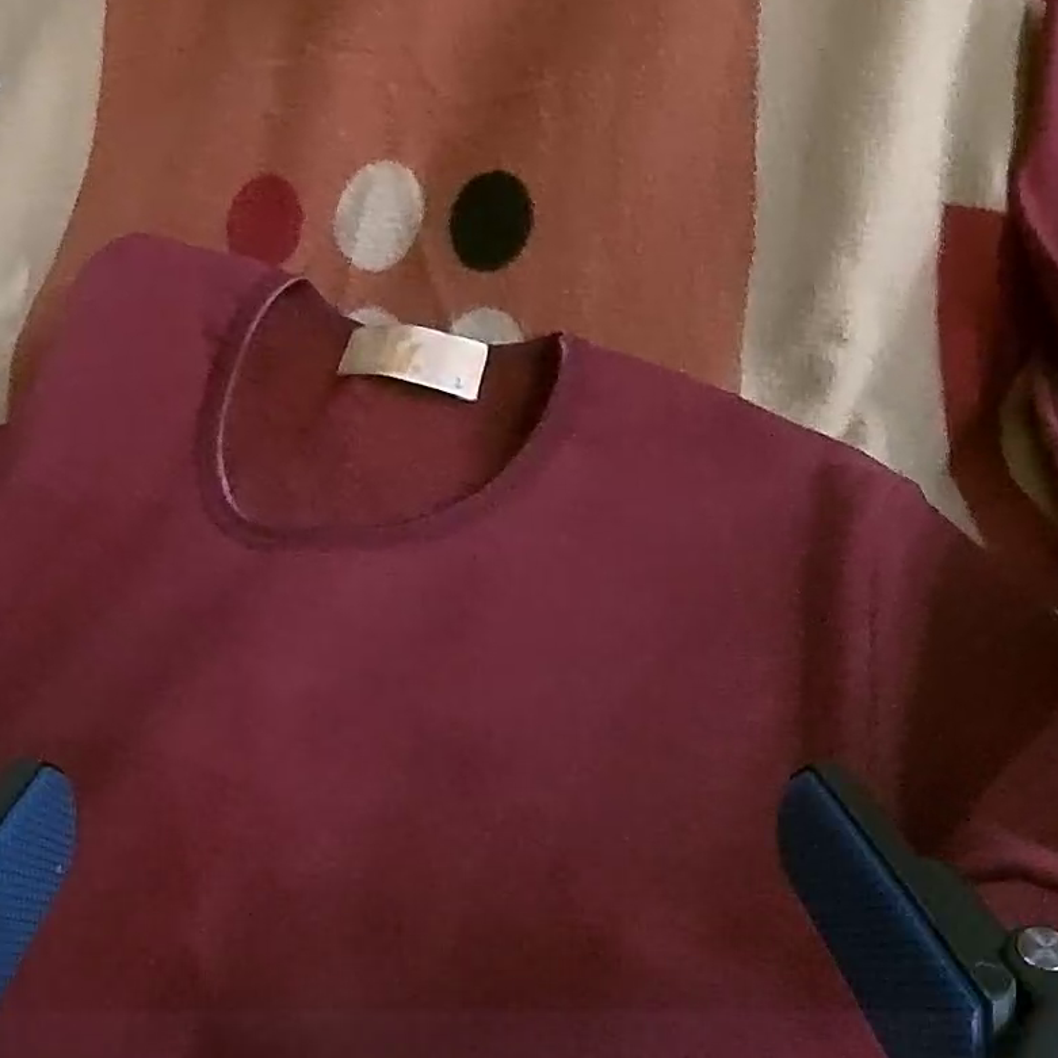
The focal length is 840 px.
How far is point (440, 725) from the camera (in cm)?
18.1
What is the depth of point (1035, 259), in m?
0.217
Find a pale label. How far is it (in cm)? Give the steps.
Position in the image: (415, 363)
Edge pixels: (349, 344), (484, 372)
Apparent size = √((484 − 349)² + (372 − 344)²) = 138 px
Physical size ≈ 4.6 cm
Distance = focal length × physical size / apparent size = 840 × 4.6 / 138 = 28.0 cm
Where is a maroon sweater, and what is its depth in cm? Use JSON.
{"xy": [408, 722], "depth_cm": 18.2}
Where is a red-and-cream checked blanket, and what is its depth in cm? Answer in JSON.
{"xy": [408, 18], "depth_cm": 24.5}
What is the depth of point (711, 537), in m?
0.209
